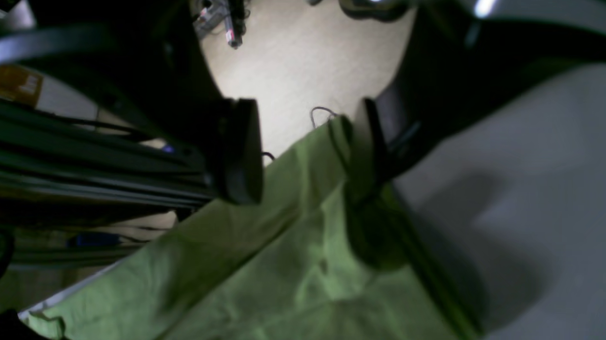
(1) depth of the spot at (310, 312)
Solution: ~13.8 centimeters
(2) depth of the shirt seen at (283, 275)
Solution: ~14.5 centimeters
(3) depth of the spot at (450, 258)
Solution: ~12.2 centimeters
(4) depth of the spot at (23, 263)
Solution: ~72.6 centimeters
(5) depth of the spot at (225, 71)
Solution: ~140.6 centimeters
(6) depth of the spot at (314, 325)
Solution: ~13.5 centimeters
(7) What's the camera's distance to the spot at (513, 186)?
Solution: ~11.6 centimeters
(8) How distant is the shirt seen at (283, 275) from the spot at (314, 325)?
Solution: ~2.8 centimeters
